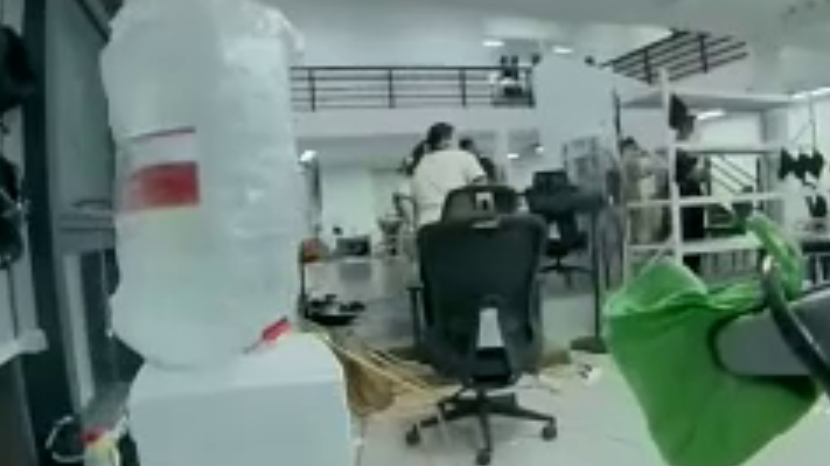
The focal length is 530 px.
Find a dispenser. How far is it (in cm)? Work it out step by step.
Pixel: (236, 436)
Edge pixels: (142, 453), (347, 408)
Size in pixels = √((347 − 142)² + (453 − 408)²) = 210 px
Real size ≈ 25.9 cm
Depth = focal length × real size / size in pixels = 530 × 25.9 / 210 = 65.4 cm
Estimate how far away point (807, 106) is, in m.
3.664
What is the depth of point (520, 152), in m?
4.989
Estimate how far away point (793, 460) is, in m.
1.615
